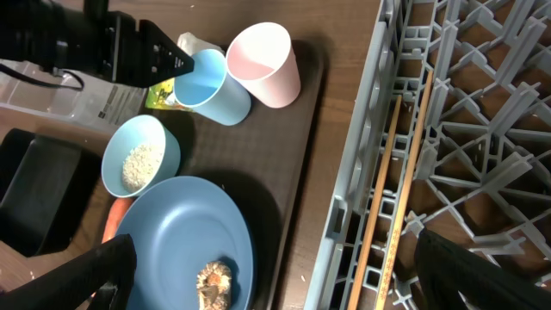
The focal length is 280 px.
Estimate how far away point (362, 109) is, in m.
0.223
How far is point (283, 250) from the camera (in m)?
0.307
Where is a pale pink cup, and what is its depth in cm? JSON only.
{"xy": [261, 59], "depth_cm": 34.0}
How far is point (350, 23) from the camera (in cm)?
36.9
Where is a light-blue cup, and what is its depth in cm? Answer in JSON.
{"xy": [142, 130], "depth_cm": 41.8}
